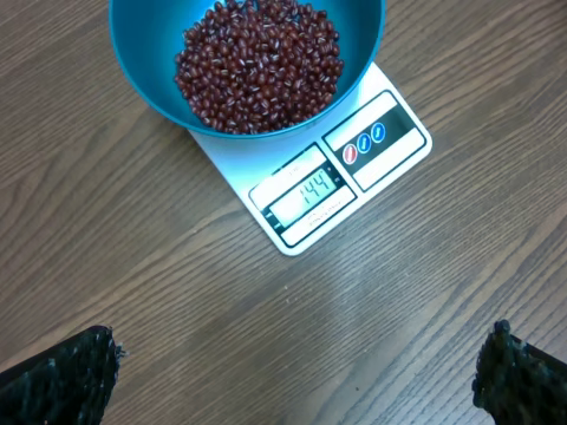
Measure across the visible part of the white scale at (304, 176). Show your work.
Actual size ~ 15.2 cm
Opposite edges: (239, 198), (391, 84)
Size in pixels = sqrt((391 - 239)**2 + (198 - 84)**2) = 190 px
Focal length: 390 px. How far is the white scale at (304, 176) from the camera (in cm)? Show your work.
Depth = focal length * actual size / size in pixels = 390 * 15.2 / 190 = 31.2 cm
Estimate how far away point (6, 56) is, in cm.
33.6
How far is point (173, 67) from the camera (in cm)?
28.4
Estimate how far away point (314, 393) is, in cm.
30.0
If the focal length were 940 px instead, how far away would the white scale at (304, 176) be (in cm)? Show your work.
Depth = focal length * actual size / size in pixels = 940 * 15.2 / 190 = 75.2 cm
